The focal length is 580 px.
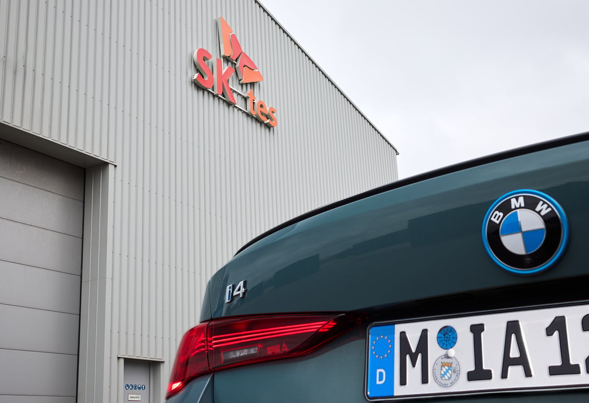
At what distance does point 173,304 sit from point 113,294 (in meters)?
1.12

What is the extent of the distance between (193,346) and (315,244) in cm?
42

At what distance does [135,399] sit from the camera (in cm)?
781

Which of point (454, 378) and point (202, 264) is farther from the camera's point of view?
point (202, 264)

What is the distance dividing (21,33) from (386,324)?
7.22m

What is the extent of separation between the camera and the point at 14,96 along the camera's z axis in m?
6.72

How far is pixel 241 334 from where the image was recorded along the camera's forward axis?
4.22 feet

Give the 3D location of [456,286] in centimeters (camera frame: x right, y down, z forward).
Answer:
(29, 15, 101)

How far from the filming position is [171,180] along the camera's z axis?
8916mm

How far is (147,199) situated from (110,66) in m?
1.96

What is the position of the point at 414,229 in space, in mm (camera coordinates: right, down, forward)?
(226, 53, 1090)

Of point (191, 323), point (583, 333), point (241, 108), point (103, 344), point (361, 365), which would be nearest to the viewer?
point (583, 333)

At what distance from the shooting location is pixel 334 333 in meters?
1.16

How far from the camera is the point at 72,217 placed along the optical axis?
25.8 ft

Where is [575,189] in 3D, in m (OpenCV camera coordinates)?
(0.45, -0.02, 0.93)

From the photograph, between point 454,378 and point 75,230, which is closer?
point 454,378

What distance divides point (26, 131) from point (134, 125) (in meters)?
1.88

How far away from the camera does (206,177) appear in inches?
383

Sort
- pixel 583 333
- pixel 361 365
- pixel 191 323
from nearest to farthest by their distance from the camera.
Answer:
pixel 583 333 → pixel 361 365 → pixel 191 323

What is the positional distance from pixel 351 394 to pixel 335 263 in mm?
258

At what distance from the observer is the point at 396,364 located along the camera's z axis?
105cm

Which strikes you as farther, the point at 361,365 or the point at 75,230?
the point at 75,230

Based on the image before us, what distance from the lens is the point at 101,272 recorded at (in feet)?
24.7
